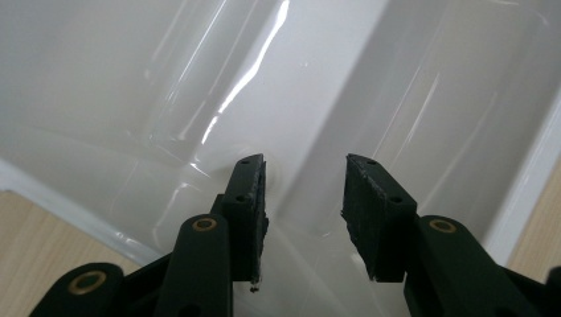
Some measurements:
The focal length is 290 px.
What's the depth of the bin at column 164, row 86 in this frame?
approximately 0.209 meters
What's the depth of the spot at pixel column 148, row 176 in this frame?
approximately 0.209 meters
What's the depth of the spot at pixel column 514, row 267 in this frame?
approximately 0.194 meters
What's the depth of the spot at pixel column 446, row 37 in this frame?
approximately 0.209 meters
What's the depth of the spot at pixel column 191, row 163 in this frame?
approximately 0.207 meters
